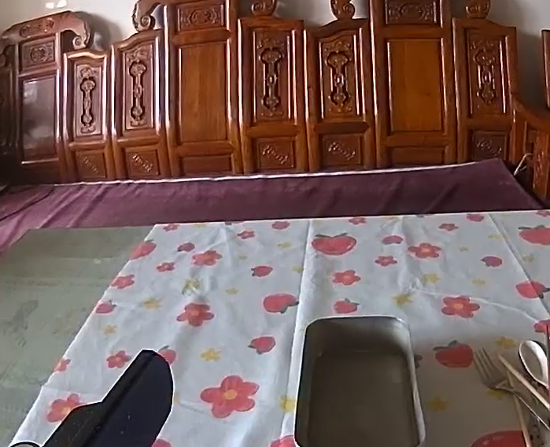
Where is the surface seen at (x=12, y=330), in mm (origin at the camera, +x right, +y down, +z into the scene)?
(-445, 175, 709)

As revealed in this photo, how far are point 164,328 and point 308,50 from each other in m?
1.123

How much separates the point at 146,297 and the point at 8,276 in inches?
13.90

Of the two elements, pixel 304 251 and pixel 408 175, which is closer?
pixel 304 251

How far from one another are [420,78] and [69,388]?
134.2cm

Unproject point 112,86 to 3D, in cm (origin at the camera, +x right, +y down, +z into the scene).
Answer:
(-61.3, -49.0, 166.1)

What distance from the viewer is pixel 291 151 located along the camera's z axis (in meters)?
1.586

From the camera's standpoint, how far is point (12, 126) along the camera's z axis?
1.766 m

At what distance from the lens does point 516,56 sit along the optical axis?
1.386m

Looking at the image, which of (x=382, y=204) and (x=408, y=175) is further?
(x=408, y=175)

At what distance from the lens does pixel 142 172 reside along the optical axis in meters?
1.693

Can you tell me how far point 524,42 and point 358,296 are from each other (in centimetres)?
124.6

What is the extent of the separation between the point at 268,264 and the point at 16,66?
1.554m

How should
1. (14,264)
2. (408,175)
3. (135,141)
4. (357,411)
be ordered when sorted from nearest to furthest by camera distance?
(357,411)
(14,264)
(408,175)
(135,141)

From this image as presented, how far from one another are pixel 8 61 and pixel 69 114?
16.23 inches

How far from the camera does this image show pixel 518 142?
1.401m

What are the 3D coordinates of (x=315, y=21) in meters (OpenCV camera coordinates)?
(0.119, -0.680, 1.533)

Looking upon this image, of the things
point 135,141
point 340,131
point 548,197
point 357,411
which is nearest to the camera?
point 357,411

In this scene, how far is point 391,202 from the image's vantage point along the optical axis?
125.9 cm

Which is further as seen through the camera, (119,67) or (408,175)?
(119,67)

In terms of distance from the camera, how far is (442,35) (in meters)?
1.418

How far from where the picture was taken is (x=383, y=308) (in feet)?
2.204

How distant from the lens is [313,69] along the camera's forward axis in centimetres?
152.4
